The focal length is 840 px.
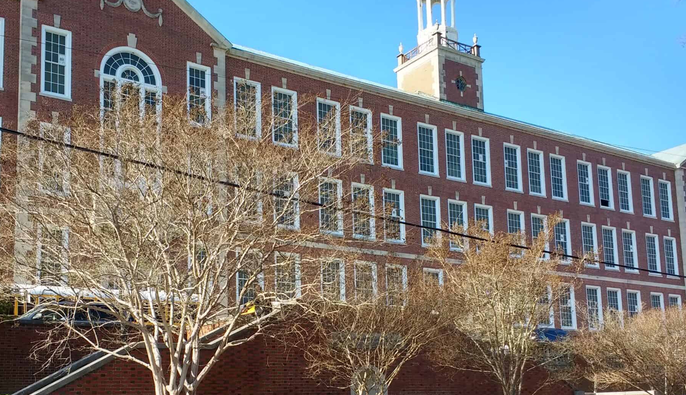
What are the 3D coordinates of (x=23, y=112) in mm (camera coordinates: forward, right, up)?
(27587, -10625, 2824)

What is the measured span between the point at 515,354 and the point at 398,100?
64.3 feet

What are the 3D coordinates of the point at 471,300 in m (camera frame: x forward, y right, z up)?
(22.11, 3.33, -2.69)

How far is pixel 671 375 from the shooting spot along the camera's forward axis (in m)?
25.8

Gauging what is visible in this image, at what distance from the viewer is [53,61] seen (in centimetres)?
2895

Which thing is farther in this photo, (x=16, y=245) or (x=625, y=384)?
(x=625, y=384)

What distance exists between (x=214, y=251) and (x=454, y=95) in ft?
108

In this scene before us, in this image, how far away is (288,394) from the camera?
21.4 m

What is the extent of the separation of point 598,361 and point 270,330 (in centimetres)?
1255

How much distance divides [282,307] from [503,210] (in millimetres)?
25257

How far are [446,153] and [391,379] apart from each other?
72.2 feet

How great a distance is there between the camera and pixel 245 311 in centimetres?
1955

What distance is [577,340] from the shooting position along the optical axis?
95.8 feet

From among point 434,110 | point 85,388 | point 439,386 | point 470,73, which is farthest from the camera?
point 470,73

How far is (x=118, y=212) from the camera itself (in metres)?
17.4

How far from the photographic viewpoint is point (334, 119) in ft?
64.9

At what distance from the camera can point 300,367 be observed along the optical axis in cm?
2176

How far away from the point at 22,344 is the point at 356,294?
10.1 m

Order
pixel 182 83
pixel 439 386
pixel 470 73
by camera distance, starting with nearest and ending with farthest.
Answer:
pixel 439 386 < pixel 182 83 < pixel 470 73

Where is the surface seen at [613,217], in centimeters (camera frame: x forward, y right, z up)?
(4810, 1518, -112)

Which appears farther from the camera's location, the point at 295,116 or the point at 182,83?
the point at 182,83

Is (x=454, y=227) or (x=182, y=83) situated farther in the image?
(x=182, y=83)

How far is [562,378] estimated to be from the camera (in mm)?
27518
